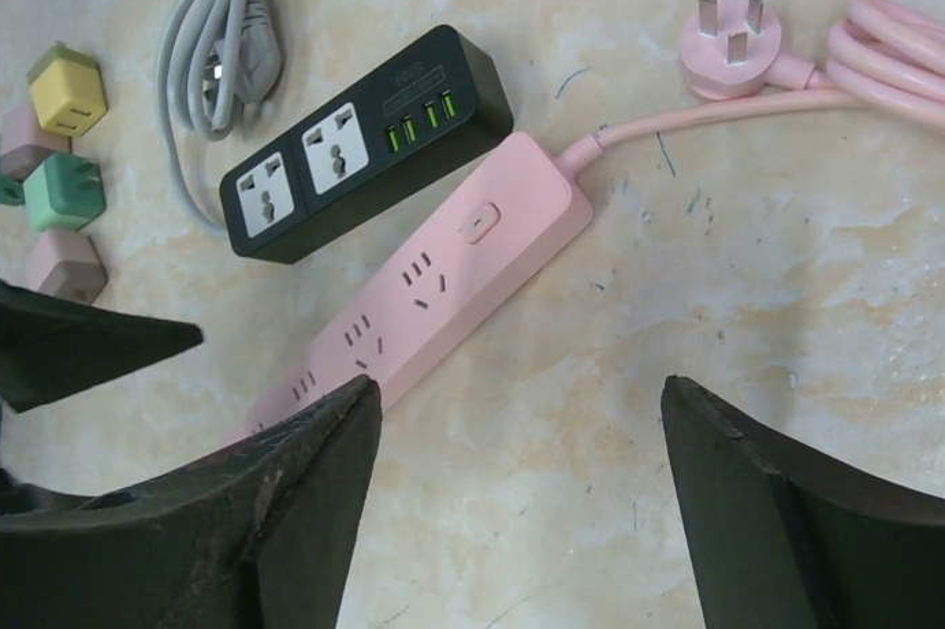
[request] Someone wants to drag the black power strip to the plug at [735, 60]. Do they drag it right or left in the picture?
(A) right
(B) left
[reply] (A)
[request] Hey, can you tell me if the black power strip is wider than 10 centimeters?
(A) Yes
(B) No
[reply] (B)
